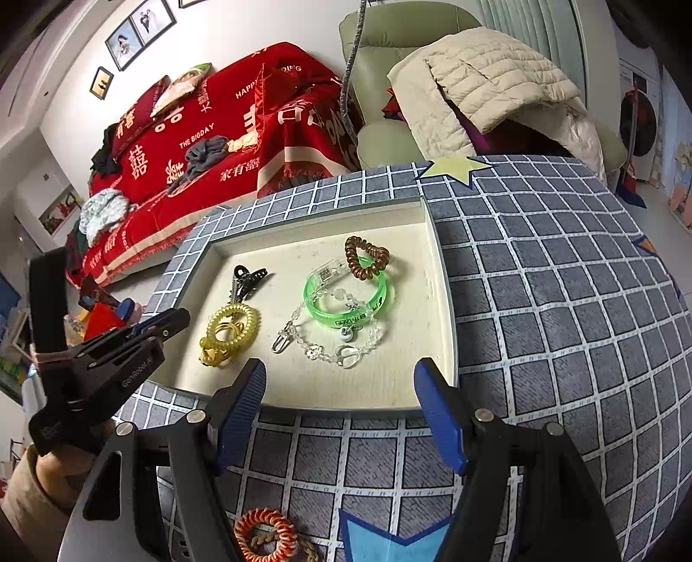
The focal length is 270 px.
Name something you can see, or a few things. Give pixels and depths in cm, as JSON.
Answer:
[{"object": "tablecloth", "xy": [562, 324], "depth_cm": 15.9}]

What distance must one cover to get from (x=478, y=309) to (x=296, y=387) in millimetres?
161

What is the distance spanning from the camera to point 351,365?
202mm

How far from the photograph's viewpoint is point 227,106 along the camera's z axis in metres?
1.169

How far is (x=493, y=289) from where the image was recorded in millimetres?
203

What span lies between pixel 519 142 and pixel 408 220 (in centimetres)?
47.0

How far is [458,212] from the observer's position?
0.902 ft

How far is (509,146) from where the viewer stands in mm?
444

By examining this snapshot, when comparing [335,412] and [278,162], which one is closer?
[335,412]

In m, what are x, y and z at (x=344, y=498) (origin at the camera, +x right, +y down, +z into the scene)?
(0.004, 0.137, 0.141)

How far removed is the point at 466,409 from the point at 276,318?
0.207 metres

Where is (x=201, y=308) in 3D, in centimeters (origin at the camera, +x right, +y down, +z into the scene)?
(-17.3, 1.6, 30.6)

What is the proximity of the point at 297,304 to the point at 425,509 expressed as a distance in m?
0.210

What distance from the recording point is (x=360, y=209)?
0.281 m

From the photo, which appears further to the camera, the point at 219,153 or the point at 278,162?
the point at 219,153

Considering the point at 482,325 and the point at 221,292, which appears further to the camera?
the point at 221,292

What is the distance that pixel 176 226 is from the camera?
112.2 cm

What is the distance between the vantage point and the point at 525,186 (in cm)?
27.0
